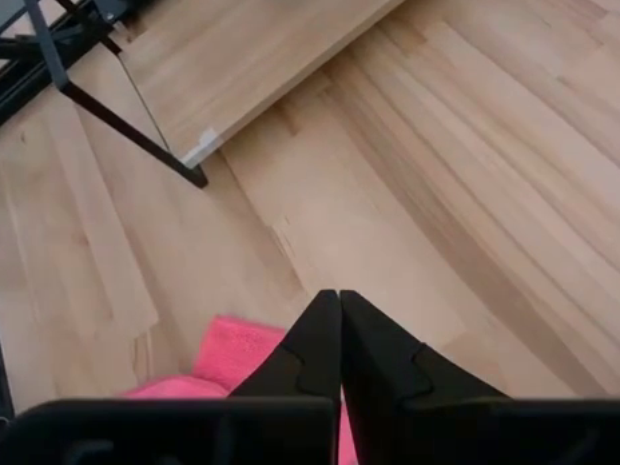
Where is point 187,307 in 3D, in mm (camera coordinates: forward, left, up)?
(418, 119, -73)

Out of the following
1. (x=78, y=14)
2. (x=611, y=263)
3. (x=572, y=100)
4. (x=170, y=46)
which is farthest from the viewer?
(x=78, y=14)

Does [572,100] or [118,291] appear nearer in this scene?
[572,100]

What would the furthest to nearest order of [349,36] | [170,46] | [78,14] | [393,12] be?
[78,14]
[170,46]
[393,12]
[349,36]

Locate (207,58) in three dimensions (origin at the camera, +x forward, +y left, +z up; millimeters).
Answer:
(451, 107, 182)

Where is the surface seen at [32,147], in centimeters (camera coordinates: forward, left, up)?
(57.8, 37.6, 11.5)

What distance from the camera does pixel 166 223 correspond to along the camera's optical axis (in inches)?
18.07

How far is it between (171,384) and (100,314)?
0.445ft

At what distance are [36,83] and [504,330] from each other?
66.7cm

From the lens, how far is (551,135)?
35.5 cm

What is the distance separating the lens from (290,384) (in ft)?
0.201

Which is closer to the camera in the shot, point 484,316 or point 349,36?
point 484,316

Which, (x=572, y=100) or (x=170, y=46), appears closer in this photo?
(x=572, y=100)

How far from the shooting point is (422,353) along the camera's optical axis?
7.3cm

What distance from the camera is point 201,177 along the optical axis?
1.462ft

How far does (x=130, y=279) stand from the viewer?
1.483 ft

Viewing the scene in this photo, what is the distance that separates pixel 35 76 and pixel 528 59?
624 mm

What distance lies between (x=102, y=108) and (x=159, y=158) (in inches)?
2.94

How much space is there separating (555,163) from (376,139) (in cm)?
15.0

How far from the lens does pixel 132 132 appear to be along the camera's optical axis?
0.358 metres

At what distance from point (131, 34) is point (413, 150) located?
427 mm

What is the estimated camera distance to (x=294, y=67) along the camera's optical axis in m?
0.409

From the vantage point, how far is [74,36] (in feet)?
1.949
